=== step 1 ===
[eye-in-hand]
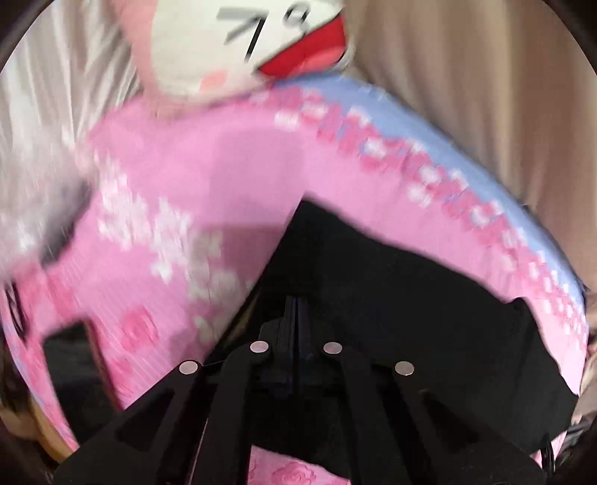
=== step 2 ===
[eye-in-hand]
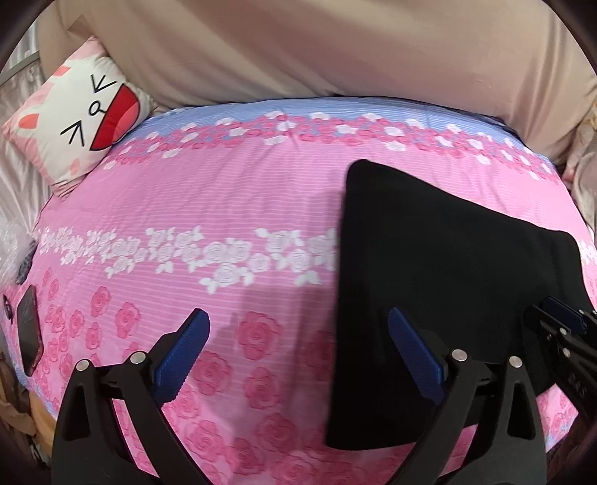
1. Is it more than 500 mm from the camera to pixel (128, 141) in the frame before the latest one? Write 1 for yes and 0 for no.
0
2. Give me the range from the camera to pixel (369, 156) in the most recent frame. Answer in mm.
302 mm
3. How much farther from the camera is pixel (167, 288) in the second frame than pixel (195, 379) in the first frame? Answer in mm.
133 mm
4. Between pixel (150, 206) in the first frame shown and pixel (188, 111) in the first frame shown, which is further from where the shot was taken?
Pixel (188, 111) in the first frame shown
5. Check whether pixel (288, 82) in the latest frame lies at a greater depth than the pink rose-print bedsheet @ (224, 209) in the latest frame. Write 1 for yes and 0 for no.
1
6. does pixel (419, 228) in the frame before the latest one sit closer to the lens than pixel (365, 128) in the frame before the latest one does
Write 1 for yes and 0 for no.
1
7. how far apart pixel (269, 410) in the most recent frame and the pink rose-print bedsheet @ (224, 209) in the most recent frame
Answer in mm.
207 mm
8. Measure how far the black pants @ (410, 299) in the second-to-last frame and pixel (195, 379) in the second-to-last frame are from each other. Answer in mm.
187 mm
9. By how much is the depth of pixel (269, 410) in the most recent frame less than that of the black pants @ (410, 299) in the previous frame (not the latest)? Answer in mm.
56 mm
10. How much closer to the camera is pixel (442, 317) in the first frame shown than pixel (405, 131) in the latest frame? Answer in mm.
171 mm
